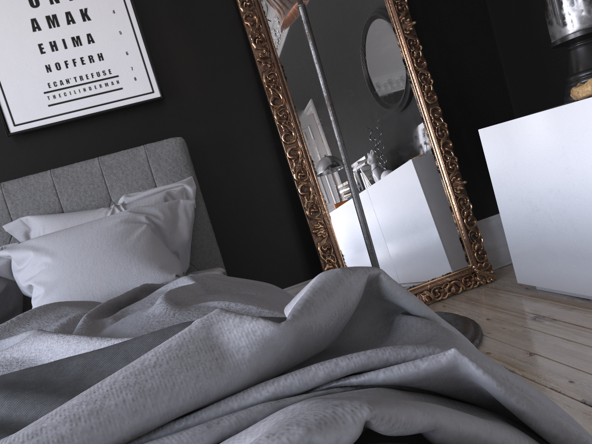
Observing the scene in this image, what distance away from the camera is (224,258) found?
9.42 ft

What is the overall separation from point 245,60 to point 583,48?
1698mm

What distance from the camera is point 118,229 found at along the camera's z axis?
2.09 metres

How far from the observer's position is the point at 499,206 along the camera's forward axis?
267 cm

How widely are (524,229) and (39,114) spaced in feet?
8.16

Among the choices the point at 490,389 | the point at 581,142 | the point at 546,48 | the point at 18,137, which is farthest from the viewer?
the point at 546,48

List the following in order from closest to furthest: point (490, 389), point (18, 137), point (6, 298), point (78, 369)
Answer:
point (490, 389), point (78, 369), point (6, 298), point (18, 137)

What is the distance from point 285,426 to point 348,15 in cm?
295

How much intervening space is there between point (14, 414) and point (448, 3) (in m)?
3.26

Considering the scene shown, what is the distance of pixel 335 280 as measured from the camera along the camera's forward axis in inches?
26.4

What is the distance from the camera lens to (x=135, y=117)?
8.98 ft

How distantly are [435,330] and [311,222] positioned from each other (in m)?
2.15

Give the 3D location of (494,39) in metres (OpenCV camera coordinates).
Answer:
(1.26, -1.22, 3.26)

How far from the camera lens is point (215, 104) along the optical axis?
9.31 feet

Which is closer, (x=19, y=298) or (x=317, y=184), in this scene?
(x=19, y=298)

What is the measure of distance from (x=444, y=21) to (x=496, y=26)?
345mm

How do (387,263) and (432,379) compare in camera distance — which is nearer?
(432,379)

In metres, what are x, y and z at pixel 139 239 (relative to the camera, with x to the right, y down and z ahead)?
(-0.64, 0.03, 2.09)

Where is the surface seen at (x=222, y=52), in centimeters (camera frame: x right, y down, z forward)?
(-41, -99, 284)

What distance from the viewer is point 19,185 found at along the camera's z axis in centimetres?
247

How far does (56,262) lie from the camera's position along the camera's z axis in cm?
198

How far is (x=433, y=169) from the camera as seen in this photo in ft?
9.87

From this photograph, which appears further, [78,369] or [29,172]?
[29,172]
